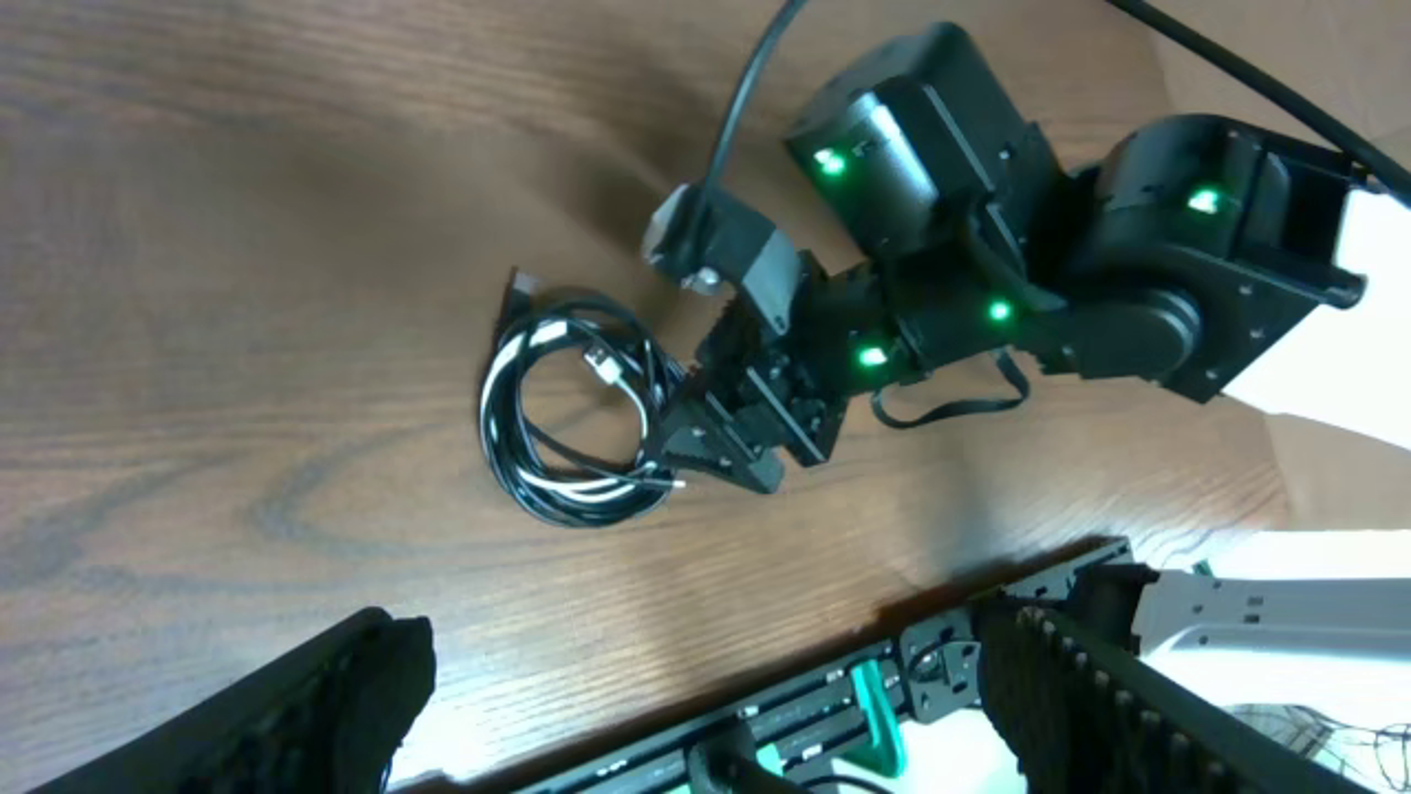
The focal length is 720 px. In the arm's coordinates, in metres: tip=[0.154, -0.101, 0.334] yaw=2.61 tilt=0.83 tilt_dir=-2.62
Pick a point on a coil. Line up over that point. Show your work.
Coil: at (519, 431)
Spot straight below the gripper: (406, 589)
Error right in the image: about 0.052 m
Error up in the image: about 0.091 m
Image right, in the arm's axes = (cos(yaw), sin(yaw)) = (cos(2.61), sin(2.61)) = (-0.862, 0.507)
Image up, in the arm's axes = (-sin(yaw), cos(yaw)) = (-0.507, -0.862)
Move = error right * image right + error up * image up = 0.052 * (-0.862, 0.507) + 0.091 * (-0.507, -0.862) = (-0.091, -0.052) m
New position = tip + move = (0.154, -0.101) + (-0.091, -0.052) = (0.063, -0.153) m
Length of the move = sqrt((-0.091)^2 + (-0.052)^2) = 0.105 m
Lined up before the move (within 0.02 m)? 0.105 >= 0.02, so no
